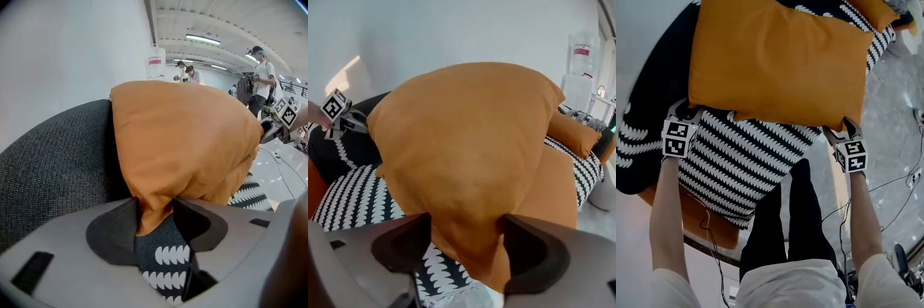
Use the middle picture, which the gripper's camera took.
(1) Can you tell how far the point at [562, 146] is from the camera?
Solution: Roughly 42.5 cm.
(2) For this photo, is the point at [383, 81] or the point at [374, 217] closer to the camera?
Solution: The point at [374, 217].
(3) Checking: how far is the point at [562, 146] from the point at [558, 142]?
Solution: Roughly 3.9 cm.
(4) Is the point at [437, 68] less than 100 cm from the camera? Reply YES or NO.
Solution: YES.
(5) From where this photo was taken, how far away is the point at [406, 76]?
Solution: Roughly 42.8 cm.
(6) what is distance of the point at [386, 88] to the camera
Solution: Roughly 42.3 cm.
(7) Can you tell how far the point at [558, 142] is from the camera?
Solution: Roughly 45.5 cm.
